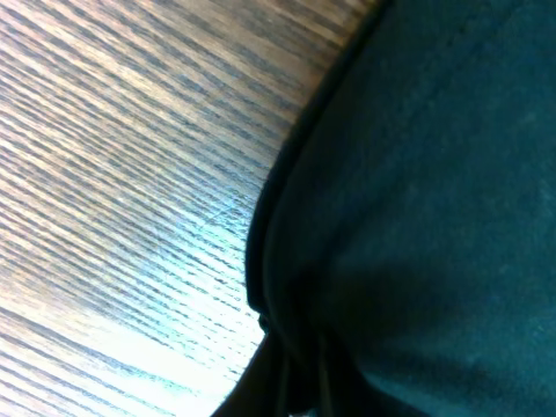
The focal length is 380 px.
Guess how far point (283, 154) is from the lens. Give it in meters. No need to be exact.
Around 0.08 m
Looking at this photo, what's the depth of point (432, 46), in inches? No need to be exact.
Around 3 in
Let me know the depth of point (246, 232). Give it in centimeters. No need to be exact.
Around 9 cm
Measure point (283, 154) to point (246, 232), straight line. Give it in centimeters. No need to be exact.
Around 2 cm
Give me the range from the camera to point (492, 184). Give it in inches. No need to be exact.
Around 3 in
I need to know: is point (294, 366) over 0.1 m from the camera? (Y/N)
N
